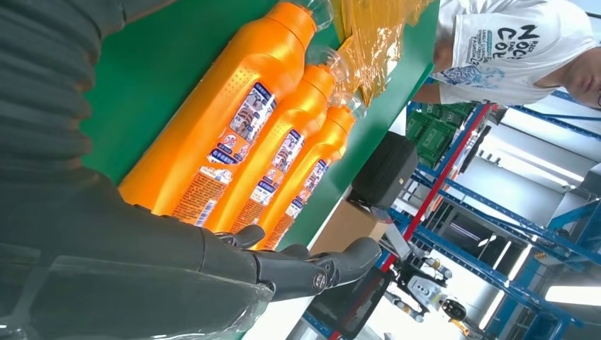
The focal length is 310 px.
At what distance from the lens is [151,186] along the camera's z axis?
10.39 inches

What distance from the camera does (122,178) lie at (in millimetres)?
289

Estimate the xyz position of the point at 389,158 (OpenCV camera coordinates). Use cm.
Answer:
(25.8, -4.5, 87.2)

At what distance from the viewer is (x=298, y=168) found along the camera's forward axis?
461 millimetres

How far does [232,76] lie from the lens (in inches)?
10.80

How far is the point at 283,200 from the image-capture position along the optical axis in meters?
0.459

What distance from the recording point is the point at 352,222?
89.1 cm

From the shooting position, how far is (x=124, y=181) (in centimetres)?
28.2

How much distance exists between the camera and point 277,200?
1.499 feet

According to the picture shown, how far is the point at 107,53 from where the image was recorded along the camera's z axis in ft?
0.749

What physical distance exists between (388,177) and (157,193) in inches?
28.20

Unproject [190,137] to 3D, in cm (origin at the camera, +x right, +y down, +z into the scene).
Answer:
(-9.4, -3.1, 26.4)

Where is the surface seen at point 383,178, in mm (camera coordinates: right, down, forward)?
(239, 14, 871)
